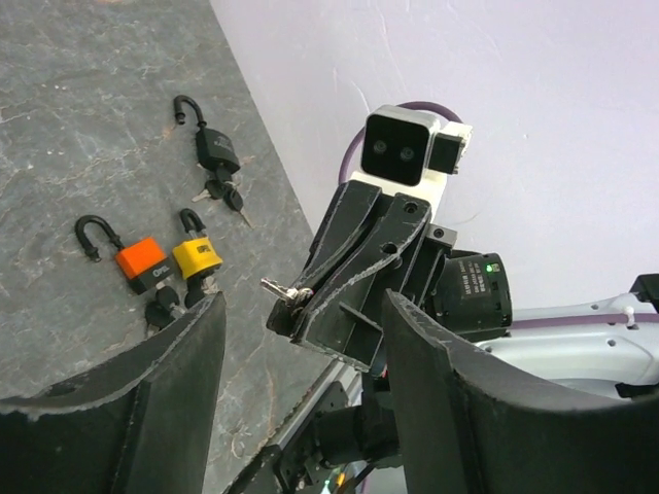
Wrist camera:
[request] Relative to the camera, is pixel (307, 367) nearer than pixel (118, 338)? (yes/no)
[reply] no
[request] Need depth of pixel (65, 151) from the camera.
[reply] 390 mm
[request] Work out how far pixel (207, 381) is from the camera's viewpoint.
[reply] 109 mm
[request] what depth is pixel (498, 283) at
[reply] 314 mm
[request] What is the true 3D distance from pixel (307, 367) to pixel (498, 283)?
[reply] 356 mm
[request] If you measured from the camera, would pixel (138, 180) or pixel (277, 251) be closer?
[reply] pixel (138, 180)
